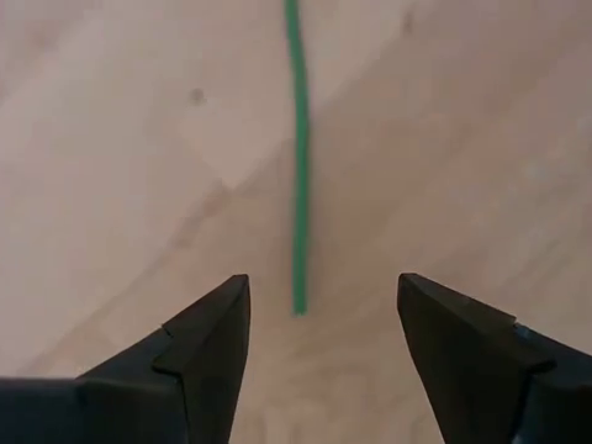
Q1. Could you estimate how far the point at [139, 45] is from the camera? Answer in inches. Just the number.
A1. 6.3

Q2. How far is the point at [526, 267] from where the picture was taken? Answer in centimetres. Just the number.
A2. 15.1

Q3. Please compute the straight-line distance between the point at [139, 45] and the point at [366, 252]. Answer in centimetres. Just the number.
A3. 12.3

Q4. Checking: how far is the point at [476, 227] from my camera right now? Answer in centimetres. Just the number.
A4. 15.2

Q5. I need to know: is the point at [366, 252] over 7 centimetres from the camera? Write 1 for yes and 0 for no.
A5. 1

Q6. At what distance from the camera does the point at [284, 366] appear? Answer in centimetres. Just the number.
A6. 15.3

